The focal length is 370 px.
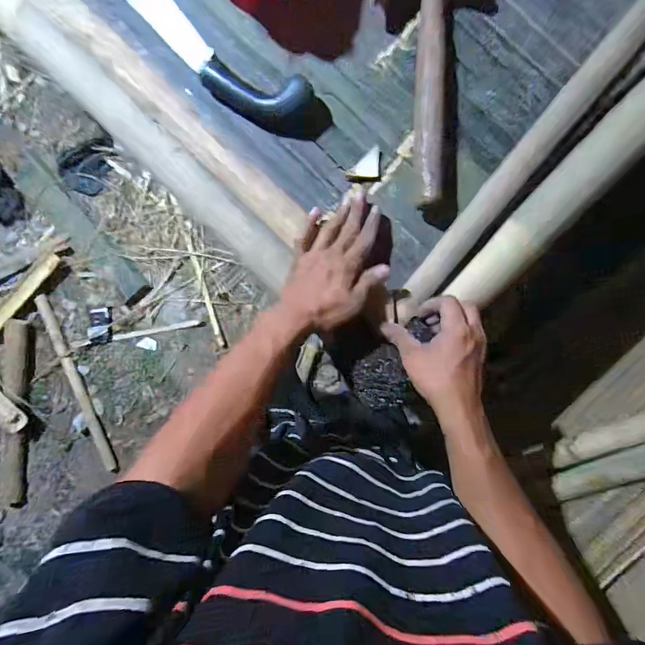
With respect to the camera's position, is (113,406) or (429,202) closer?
(429,202)

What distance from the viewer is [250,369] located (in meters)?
0.344

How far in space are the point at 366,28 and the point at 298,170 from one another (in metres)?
0.183

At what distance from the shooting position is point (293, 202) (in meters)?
0.450

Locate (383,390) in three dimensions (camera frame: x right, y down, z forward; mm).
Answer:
(74, 83, 449)

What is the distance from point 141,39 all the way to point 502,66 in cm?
44.4

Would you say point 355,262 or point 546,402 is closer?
point 355,262

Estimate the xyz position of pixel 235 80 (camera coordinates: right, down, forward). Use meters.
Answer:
(-0.105, -0.293, 0.444)

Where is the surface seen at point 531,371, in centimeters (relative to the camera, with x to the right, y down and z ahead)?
(36.4, 8.6, 64.1)

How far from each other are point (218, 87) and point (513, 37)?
1.182 feet

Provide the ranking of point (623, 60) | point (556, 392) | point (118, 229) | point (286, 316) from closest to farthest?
point (286, 316), point (623, 60), point (556, 392), point (118, 229)

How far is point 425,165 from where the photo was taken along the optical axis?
43.4cm

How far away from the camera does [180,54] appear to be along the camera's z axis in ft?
1.480

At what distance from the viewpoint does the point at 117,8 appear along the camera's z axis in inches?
17.91

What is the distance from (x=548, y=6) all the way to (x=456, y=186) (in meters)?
0.233

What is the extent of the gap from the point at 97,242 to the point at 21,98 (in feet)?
2.021

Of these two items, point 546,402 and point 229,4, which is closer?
point 229,4

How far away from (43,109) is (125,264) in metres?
0.656

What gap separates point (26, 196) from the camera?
1.333 m

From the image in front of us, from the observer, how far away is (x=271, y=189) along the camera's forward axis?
0.451 meters

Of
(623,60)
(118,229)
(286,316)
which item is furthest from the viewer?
(118,229)

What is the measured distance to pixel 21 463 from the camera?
1.312 meters

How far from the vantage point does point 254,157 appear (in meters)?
0.456
